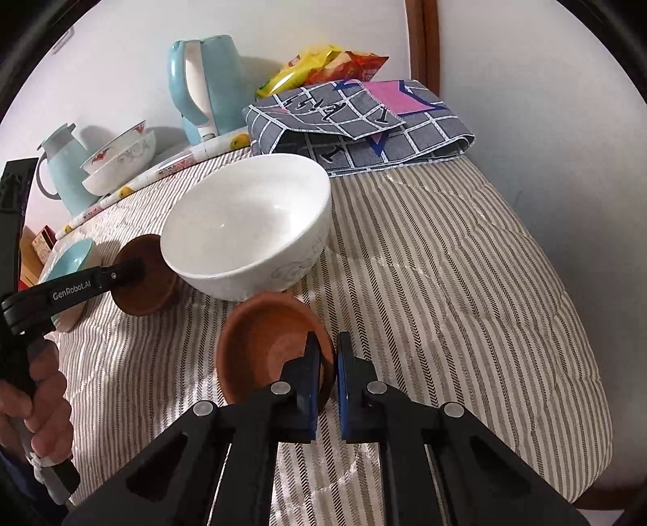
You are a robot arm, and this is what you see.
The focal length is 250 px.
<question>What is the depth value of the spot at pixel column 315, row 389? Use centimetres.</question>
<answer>8.0</answer>
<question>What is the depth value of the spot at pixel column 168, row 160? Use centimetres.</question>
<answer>31.9</answer>
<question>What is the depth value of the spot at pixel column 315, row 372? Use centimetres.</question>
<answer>8.8</answer>
